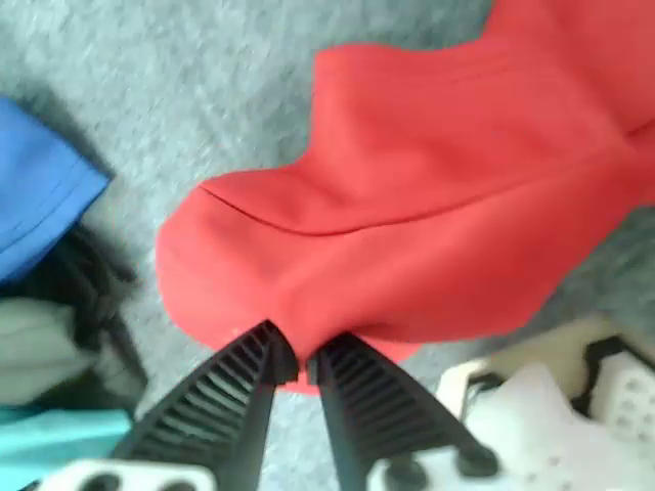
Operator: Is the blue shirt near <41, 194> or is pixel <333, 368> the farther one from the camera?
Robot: It would be the blue shirt near <41, 194>.
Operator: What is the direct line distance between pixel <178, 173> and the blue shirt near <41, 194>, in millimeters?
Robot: Roughly 61 millimeters in a straight line.
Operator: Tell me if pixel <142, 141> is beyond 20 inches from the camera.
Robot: No.
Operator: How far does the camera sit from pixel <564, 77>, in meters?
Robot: 0.154 meters from the camera.
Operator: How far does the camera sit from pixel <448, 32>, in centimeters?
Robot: I'd estimate 18.1 centimeters.
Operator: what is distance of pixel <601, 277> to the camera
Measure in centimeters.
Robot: It's roughly 19.2 centimeters from the lens.
